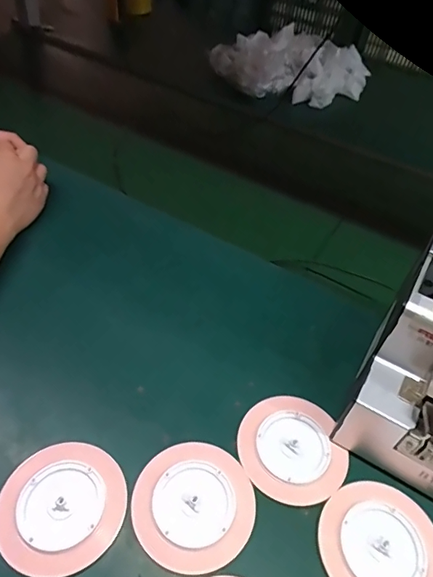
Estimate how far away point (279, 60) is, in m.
0.952
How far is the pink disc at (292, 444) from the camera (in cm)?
41.6
